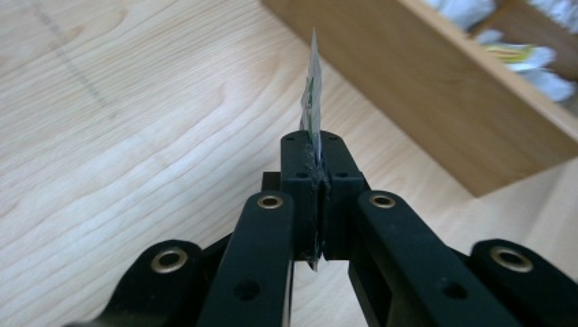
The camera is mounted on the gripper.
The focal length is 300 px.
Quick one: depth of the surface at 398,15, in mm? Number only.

169

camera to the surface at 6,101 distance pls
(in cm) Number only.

17.1

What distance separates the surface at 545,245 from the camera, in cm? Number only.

20.3

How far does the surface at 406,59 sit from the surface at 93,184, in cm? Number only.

19.6

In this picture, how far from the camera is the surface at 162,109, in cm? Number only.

18.7

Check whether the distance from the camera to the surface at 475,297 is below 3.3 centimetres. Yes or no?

No.

